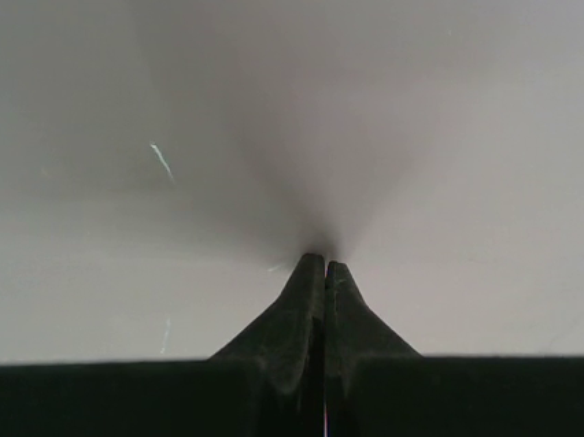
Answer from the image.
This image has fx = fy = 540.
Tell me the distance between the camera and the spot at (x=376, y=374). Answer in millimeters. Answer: 35 millimeters
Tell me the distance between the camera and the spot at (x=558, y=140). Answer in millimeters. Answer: 129 millimeters
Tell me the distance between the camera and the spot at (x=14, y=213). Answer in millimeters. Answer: 113 millimeters
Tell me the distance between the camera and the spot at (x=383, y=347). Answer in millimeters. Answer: 84 millimeters
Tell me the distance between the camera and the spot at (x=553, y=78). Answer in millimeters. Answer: 112 millimeters
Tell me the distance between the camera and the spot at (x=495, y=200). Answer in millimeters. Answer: 143 millimeters
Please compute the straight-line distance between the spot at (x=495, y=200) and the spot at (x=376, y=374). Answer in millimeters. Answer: 121 millimeters
